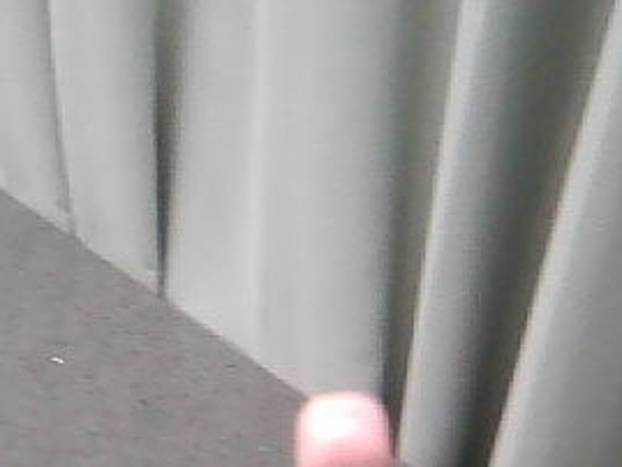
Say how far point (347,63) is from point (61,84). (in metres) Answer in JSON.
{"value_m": 0.252}
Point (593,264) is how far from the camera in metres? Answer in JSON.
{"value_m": 0.565}
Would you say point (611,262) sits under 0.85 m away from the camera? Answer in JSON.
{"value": true}
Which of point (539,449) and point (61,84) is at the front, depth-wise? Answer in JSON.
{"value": "point (539,449)"}
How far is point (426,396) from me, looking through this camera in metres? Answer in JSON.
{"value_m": 0.678}
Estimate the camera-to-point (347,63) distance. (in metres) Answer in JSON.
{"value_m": 0.612}
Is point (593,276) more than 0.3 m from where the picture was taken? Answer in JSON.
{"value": true}
